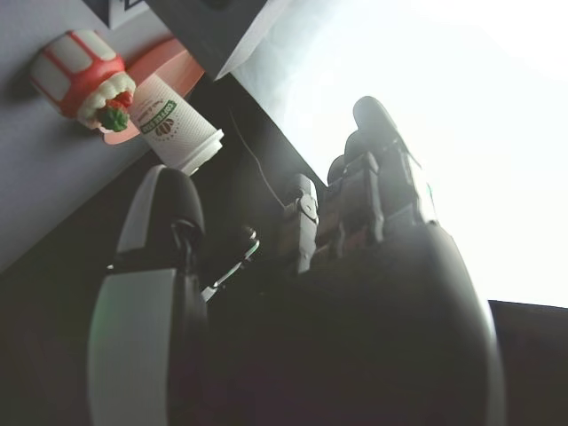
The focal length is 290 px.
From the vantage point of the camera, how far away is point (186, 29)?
156mm

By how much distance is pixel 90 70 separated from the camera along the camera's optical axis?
19.9 cm

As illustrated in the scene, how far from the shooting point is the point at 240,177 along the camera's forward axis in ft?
2.55

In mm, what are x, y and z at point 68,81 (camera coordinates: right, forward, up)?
(-161, 196, 100)

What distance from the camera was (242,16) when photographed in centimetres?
13.6

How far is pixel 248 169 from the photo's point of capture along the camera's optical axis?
77.9cm

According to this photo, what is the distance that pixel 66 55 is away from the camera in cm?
19.2

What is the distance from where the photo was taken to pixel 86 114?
0.21 meters

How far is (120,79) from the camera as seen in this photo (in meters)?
0.22

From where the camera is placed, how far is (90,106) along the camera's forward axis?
211 mm
